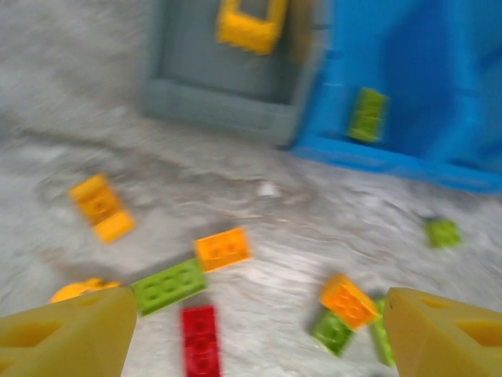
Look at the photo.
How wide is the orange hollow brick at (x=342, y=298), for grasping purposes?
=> 3.3 cm.
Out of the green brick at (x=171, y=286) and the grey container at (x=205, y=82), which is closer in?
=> The green brick.
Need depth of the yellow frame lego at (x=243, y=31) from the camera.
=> 35.0 cm.
